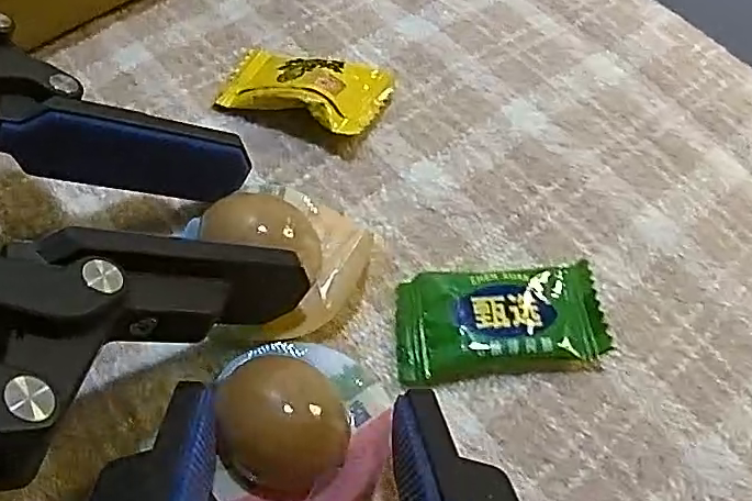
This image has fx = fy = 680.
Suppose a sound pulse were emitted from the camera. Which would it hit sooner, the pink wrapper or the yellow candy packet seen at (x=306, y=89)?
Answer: the pink wrapper
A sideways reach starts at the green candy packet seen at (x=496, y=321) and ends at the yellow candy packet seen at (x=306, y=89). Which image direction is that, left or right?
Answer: left
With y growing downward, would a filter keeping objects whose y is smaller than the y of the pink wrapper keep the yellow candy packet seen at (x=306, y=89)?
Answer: yes
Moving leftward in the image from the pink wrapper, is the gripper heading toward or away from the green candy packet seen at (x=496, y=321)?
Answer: away from
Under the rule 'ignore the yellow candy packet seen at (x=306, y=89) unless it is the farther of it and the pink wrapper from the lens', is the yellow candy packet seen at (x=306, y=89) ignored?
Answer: no
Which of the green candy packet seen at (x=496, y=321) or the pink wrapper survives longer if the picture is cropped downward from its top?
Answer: the pink wrapper
